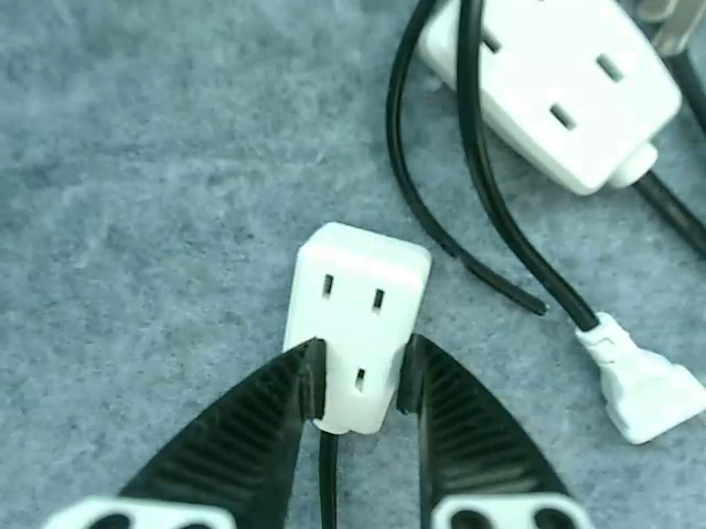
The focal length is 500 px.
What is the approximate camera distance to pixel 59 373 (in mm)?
146

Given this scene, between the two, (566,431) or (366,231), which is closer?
(366,231)

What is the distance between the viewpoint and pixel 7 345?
143mm

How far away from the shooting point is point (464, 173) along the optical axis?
0.12 metres

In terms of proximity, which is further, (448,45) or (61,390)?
(61,390)

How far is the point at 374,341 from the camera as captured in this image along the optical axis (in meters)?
0.13

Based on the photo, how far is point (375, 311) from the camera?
124 mm

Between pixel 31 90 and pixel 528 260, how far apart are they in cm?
12.5

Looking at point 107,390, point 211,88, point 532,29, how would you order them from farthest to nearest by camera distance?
point 107,390
point 211,88
point 532,29

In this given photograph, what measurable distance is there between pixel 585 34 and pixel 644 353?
81 mm

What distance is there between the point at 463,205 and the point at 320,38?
0.05 meters

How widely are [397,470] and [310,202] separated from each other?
0.09 meters

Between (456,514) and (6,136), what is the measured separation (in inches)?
5.19

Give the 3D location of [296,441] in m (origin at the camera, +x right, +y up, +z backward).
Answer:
(-0.014, -0.037, -0.104)

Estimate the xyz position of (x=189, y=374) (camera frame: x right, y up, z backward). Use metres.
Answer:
(-0.051, -0.032, -0.144)

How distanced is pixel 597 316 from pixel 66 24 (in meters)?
0.14

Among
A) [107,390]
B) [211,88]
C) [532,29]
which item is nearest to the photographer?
[532,29]

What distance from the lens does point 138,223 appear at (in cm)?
12.9

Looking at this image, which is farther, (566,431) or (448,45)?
(566,431)

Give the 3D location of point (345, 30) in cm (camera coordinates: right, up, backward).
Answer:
(-0.4, 5.3, -11.3)

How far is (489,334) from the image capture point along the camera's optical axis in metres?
0.14

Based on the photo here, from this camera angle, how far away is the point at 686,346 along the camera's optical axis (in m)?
0.14

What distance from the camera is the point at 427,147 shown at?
0.397 feet
